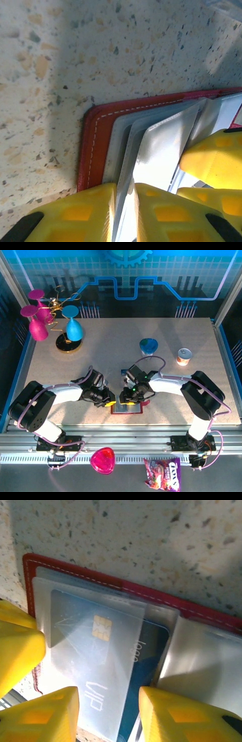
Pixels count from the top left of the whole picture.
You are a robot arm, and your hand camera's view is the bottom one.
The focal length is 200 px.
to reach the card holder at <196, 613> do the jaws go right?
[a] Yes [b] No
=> [a]
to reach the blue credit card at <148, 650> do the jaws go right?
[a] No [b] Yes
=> [b]
